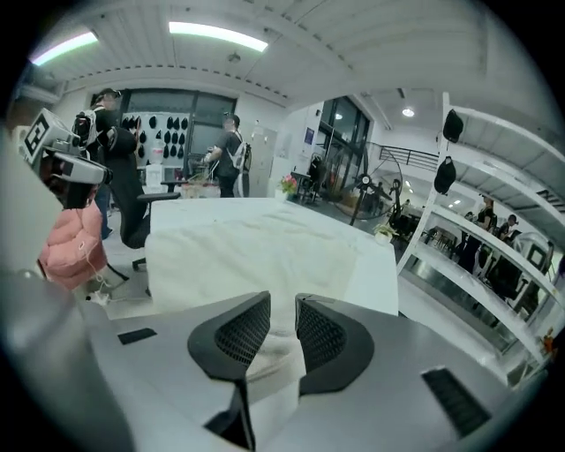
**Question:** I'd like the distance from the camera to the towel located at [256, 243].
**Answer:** Roughly 287 millimetres.

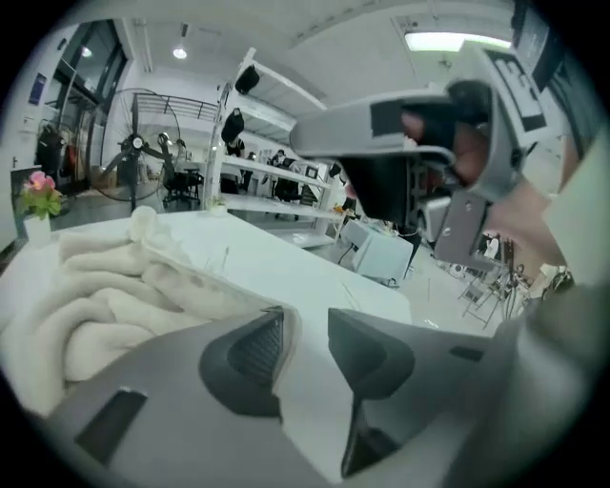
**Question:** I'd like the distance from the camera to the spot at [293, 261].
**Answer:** Roughly 316 millimetres.

